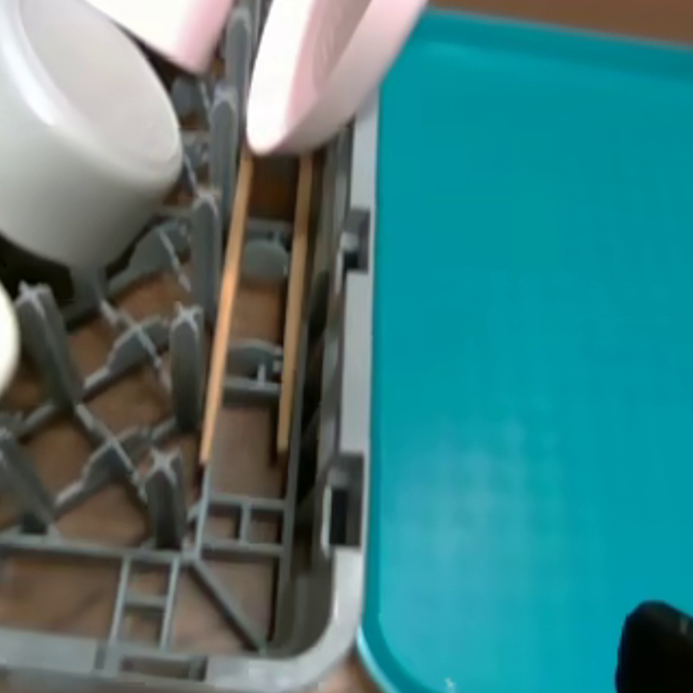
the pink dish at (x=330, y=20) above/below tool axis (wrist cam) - 80 mm up
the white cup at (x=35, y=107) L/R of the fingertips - left
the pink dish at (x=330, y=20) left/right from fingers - 21 mm to the right
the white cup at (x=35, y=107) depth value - 235 mm
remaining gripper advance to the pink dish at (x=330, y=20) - 300 mm
